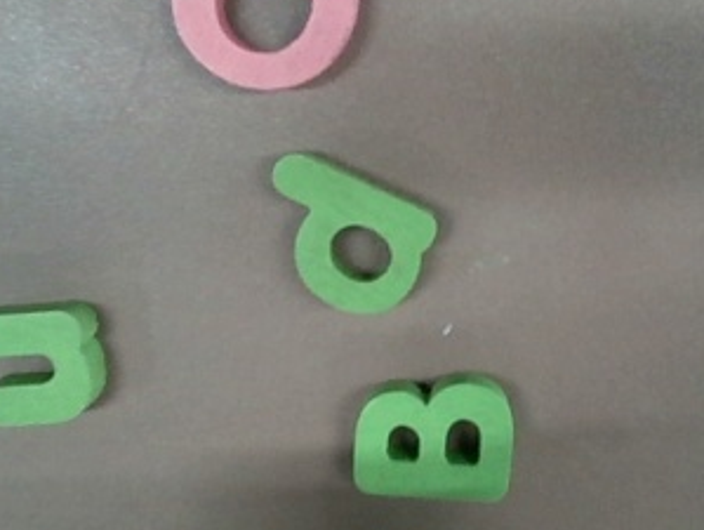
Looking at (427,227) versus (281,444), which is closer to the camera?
(427,227)

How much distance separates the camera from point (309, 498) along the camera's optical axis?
0.19m

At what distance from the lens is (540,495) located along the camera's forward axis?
18.9 cm

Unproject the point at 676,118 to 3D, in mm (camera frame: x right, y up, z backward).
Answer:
(62, 28, -169)

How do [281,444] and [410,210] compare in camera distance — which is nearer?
[410,210]

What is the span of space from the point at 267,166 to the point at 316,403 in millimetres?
50

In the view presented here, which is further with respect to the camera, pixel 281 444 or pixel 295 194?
pixel 281 444

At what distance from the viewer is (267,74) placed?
6.56 inches

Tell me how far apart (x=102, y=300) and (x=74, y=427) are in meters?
0.03

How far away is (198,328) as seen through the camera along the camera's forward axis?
0.616 feet

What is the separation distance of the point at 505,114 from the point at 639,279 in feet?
0.14

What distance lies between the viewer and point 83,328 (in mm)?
183

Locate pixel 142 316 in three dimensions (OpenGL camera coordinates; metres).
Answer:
(-0.042, -0.010, -0.188)

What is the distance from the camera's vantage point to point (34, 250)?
0.19 m

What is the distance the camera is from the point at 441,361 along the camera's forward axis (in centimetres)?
18.4

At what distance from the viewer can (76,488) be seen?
198 mm

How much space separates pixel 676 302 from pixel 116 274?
0.367 feet

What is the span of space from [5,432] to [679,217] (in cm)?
14.5

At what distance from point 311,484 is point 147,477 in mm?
35

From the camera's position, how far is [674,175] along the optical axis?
0.562ft

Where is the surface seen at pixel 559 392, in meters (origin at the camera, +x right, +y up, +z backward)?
(0.042, -0.026, -0.183)
